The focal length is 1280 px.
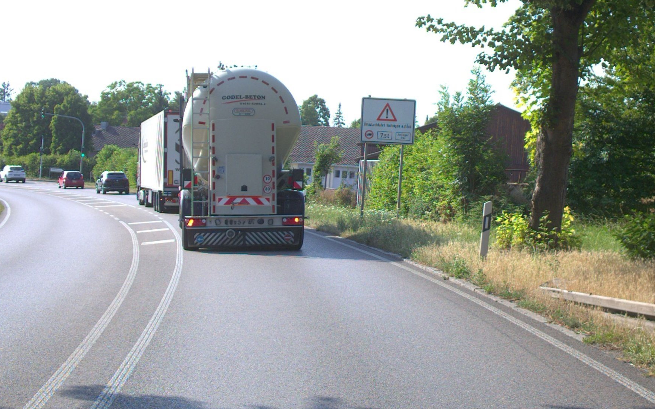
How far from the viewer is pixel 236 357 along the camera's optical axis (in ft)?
35.6

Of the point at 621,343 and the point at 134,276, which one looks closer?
the point at 621,343

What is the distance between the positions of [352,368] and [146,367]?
65.2 inches

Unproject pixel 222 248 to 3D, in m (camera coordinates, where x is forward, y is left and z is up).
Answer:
(26.90, 2.20, -0.92)

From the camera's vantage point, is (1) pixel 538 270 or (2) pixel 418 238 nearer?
(1) pixel 538 270

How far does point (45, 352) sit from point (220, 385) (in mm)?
2293

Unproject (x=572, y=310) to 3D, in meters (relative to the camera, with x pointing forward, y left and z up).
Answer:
(14.04, -2.69, -1.15)

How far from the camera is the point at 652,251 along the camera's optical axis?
55.6 ft

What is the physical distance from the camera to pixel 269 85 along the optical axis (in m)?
26.2

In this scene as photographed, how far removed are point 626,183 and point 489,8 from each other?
9.60 meters

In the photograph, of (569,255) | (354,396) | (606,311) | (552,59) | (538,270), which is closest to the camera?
(354,396)

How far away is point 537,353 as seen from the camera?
1143 cm

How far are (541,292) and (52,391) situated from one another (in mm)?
8205

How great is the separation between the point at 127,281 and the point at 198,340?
6.83m

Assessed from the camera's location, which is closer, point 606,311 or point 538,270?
point 606,311

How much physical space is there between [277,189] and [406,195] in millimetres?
16671

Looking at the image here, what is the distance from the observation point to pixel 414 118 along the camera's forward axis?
3526 cm

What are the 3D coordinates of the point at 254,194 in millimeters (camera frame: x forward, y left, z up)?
(25720, 1465, 191)

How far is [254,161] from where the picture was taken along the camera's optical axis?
25.8 meters

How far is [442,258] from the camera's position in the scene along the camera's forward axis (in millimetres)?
21508

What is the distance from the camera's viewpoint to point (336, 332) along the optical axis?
41.0 feet

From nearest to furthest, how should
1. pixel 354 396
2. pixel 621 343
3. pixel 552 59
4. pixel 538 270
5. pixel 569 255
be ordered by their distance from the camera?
pixel 354 396 → pixel 621 343 → pixel 538 270 → pixel 569 255 → pixel 552 59

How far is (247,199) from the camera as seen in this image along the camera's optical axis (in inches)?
1014
